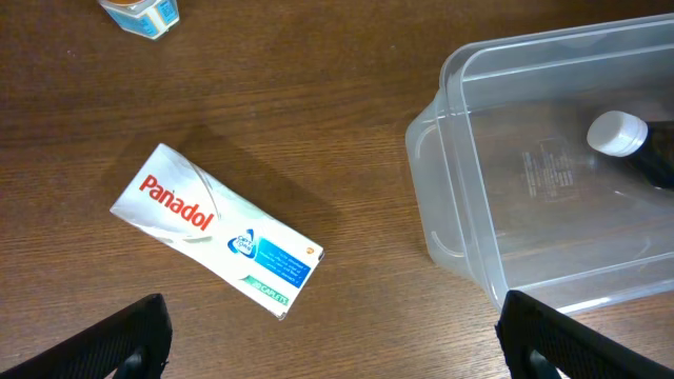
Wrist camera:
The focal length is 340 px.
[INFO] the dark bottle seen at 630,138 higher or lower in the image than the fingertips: Higher.
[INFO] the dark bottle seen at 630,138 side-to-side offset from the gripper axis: Right: 8.2 in.
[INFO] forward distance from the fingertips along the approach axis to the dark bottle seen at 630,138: 6.4 in.
